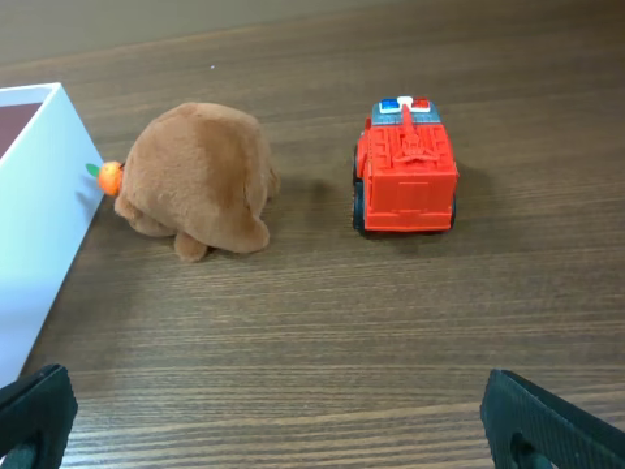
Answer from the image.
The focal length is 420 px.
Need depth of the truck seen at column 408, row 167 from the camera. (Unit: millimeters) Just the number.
239
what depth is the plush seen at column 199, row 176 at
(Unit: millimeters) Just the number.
248
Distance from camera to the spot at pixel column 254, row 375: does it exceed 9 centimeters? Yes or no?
yes
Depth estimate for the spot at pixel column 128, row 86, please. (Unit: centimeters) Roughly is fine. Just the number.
47
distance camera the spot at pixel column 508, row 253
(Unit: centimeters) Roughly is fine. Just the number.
28
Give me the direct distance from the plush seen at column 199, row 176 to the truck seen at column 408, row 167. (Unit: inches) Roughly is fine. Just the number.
5
